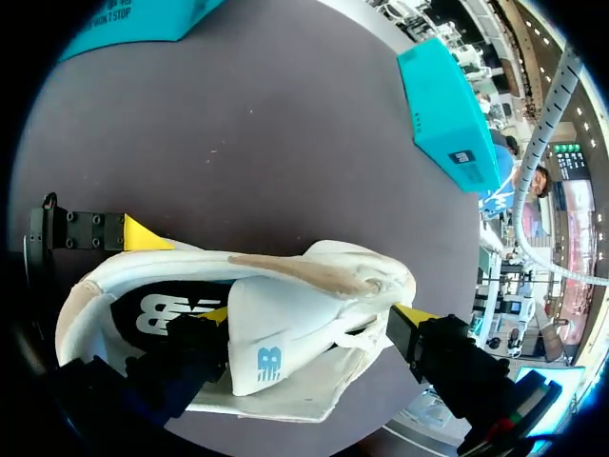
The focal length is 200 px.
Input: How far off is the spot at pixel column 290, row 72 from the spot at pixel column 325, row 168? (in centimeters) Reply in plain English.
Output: Straight-line distance, the spot at pixel column 325, row 168 to the spot at pixel column 290, row 72: 13.1 cm.
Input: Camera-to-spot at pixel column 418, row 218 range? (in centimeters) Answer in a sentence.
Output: The spot at pixel column 418, row 218 appears at a camera distance of 31.5 cm.
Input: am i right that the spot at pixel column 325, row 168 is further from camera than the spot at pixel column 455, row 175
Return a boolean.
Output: False
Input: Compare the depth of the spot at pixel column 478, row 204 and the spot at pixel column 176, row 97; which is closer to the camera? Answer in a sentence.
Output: Of the spot at pixel column 176, row 97 and the spot at pixel column 478, row 204, the one nearer the lens is the spot at pixel column 176, row 97.
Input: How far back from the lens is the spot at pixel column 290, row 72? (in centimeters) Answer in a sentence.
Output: From the viewpoint of this photo, the spot at pixel column 290, row 72 is 18.0 cm away.
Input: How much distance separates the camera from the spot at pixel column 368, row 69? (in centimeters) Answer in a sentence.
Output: The spot at pixel column 368, row 69 has a depth from the camera of 26.3 cm.
